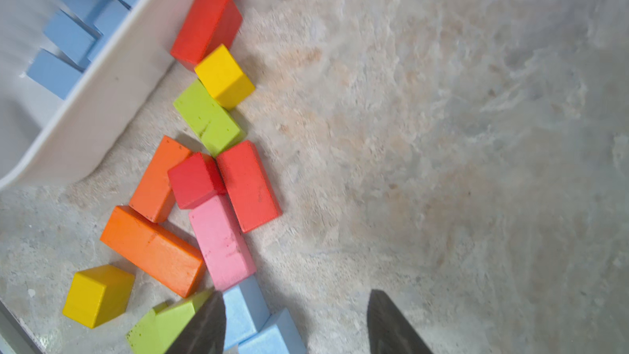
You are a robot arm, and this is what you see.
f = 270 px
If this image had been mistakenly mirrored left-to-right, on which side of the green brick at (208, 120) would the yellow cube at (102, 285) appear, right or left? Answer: Right.
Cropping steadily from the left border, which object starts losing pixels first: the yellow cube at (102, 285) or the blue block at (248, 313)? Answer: The yellow cube.
